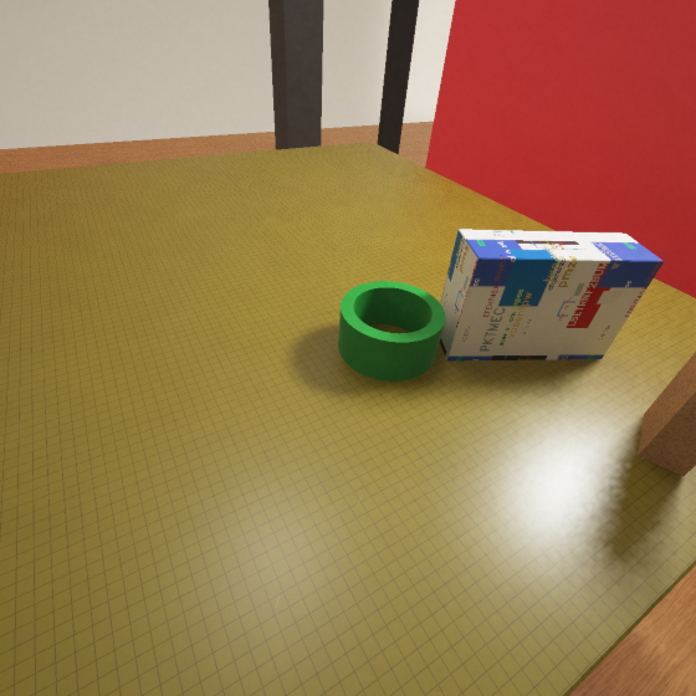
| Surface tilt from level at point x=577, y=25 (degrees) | 90 |
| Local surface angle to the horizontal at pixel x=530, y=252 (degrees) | 1 |
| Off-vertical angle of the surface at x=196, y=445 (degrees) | 90 |
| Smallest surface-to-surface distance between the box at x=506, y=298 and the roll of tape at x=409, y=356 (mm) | 8 |
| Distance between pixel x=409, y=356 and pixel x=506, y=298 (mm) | 101 |
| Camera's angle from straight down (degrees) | 50 |
